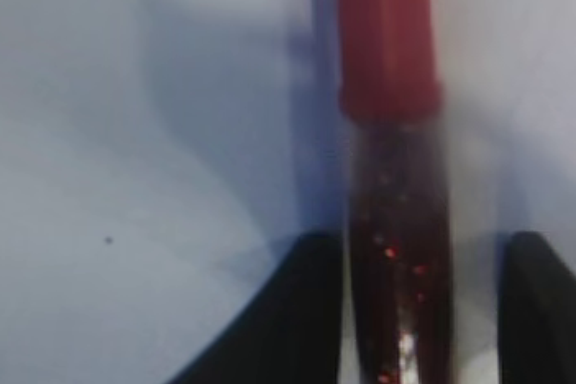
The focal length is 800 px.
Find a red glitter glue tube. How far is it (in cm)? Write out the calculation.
Position in the image: (399, 248)
Opposite edges: (348, 182), (444, 176)
Span in the image = sqrt((444 - 348)**2 + (182 - 176)**2) = 96 px
Actual span ~ 1.3 cm
Depth = focal length * actual span / span in the image = 800 * 1.3 / 96 = 10.8 cm
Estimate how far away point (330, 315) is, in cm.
10.5
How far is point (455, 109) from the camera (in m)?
0.115
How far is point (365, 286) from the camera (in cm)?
11.0
